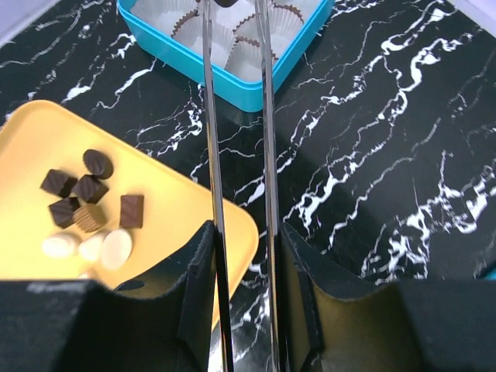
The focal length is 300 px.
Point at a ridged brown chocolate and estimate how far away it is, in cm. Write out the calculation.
Pixel: (63, 209)
Endpoints: (61, 199), (71, 224)
Apparent size = sqrt((71 - 61)^2 + (224 - 199)^2) = 27 px
True size ≈ 2.8 cm
Distance from the camera = focal length * true size / apparent size = 300 * 2.8 / 27 = 31.1 cm
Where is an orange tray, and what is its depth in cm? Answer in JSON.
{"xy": [43, 137], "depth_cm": 33.7}
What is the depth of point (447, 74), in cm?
35.5
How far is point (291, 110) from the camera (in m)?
0.347
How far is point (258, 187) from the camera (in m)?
0.330
